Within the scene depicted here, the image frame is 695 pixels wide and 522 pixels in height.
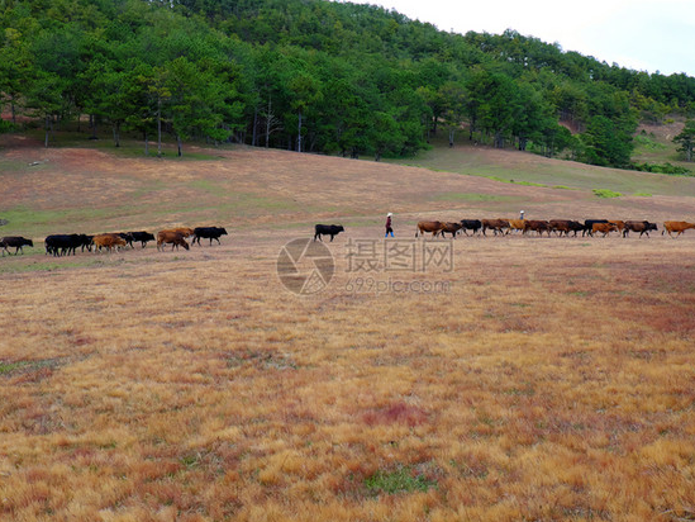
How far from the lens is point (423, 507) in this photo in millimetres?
5602

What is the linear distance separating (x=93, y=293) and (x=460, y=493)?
1650cm

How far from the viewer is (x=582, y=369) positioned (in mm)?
9697

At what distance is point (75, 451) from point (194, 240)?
90.6 ft

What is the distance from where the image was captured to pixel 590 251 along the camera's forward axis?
2770 centimetres

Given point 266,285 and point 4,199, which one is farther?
point 4,199

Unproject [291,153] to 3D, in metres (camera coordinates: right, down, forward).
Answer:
(-8.49, -16.56, 80.50)

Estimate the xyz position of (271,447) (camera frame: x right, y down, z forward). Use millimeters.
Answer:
(-1034, 2575, 7116)

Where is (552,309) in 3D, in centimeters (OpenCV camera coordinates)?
(591, 140, 1457)

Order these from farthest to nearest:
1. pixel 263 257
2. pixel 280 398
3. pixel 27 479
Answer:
pixel 263 257, pixel 280 398, pixel 27 479

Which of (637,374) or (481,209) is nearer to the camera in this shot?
(637,374)

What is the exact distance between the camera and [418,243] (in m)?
30.9

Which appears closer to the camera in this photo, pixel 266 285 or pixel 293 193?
pixel 266 285

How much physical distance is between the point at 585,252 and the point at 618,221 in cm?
1463

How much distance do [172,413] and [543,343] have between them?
7.87 metres

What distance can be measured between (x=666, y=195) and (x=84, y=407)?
69894mm

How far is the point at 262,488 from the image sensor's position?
6.15 m

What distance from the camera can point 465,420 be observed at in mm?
7809

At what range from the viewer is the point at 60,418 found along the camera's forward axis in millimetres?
8470

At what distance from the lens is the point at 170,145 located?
259 ft

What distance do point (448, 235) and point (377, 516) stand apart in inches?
1272

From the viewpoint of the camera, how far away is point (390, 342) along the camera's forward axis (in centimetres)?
1214

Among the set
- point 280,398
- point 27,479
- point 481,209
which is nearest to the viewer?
point 27,479
